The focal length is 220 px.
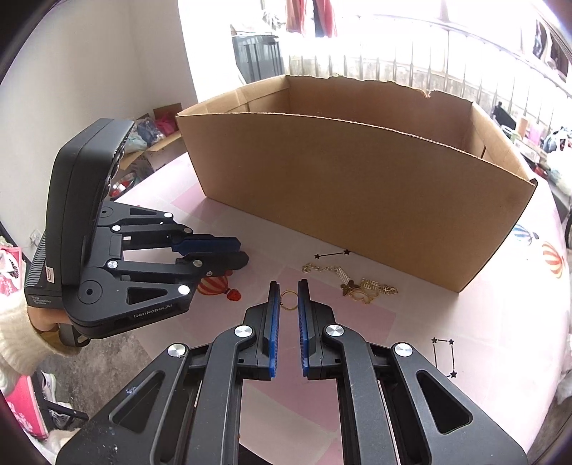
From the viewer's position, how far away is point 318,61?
165.1cm

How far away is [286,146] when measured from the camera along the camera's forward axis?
14.0 cm

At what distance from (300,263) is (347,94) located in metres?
0.275

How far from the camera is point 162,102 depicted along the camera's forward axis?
0.983 meters

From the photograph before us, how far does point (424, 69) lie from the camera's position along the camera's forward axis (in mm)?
1218

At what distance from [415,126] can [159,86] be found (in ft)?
4.500

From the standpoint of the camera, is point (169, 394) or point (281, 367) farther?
point (281, 367)

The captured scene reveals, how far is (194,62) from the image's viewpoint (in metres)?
0.758

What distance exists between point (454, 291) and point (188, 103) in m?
1.306

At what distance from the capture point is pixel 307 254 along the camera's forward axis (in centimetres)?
18.7

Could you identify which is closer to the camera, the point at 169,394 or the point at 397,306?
the point at 169,394

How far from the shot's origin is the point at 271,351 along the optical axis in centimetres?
7.4

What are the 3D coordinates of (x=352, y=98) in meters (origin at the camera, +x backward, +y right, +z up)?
(-0.285, 0.093, 0.214)

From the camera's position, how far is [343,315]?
0.146 meters

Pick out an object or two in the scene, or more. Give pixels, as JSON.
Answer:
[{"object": "cardboard box", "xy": [358, 186]}, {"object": "thin gold ring", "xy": [289, 298]}]

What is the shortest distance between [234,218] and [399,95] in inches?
11.27

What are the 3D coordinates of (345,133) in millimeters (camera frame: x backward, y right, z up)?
(-111, 30, 57)

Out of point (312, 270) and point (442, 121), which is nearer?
point (312, 270)
